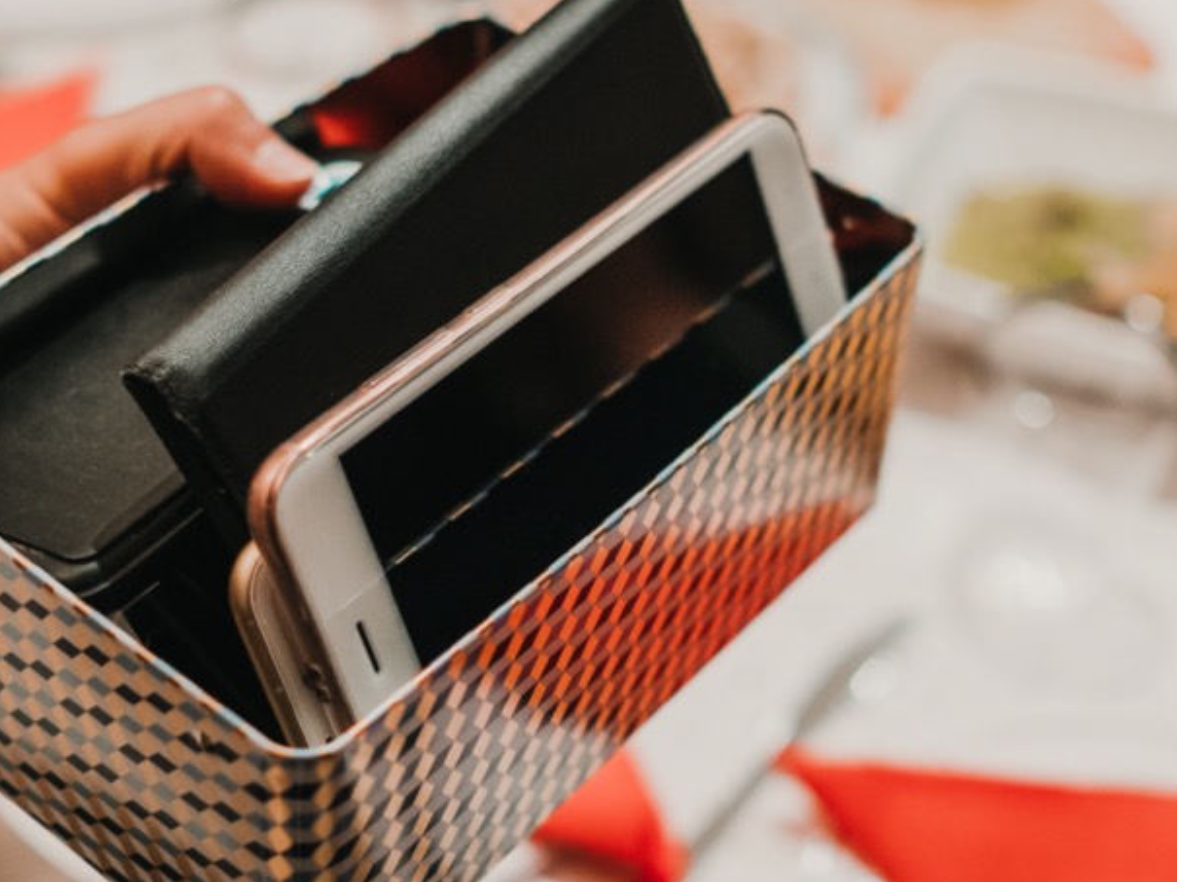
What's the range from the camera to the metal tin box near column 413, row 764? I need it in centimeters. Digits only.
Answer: 32.2
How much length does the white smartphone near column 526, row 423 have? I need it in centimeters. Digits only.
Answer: 13.5
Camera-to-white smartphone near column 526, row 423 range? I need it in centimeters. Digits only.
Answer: 35.4
